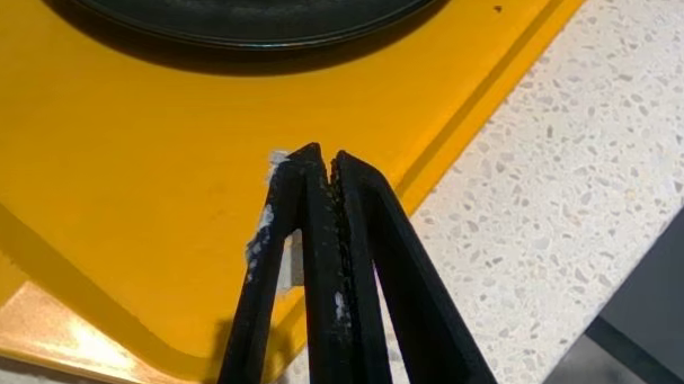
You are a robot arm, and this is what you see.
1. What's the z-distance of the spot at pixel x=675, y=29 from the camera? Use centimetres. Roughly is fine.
The camera is 30 cm from the spot at pixel x=675, y=29.
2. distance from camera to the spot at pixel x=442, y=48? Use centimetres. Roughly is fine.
Depth: 28 cm.
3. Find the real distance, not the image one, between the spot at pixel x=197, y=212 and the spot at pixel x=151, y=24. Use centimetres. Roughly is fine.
roughly 7 cm
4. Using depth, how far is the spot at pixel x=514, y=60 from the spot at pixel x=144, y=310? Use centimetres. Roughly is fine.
About 16 cm apart.
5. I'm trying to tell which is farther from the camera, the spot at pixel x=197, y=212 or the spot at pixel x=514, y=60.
That would be the spot at pixel x=514, y=60.
